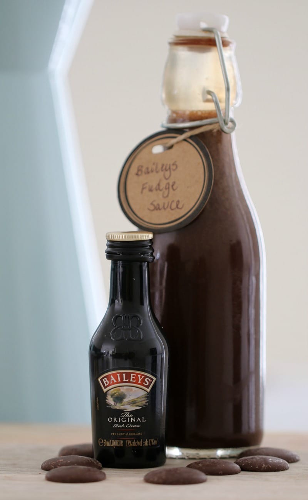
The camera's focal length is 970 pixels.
**What's the distance from my viewpoint to the gold screw cap?
A) 251 mm
B) 455 mm**
B

**What is the depth value of the white ceramic stopper?
A) 234 mm
B) 505 mm**
B

**Depth estimate for the miniature baileys bottle, please.
A) 447 mm
B) 957 mm**
A

**what's the real distance the round chocolate disc located at (175, 476) to the white ceramic stopper located at (202, 21)
A) 442 mm
B) 232 mm**
B

**900 mm — is the round chocolate disc located at (175, 476) closer than that to the camera?
A) No
B) Yes**
B

**Would the metal wire bail closure be more than 1000 mm from the camera in this shot?
A) Yes
B) No**
B

**Find the distance between the point at (170, 162) and the camera.
A) 855 mm
B) 506 mm**
B

**Estimate depth: the point at (213, 282).
A) 140 mm
B) 484 mm
C) 260 mm**
B

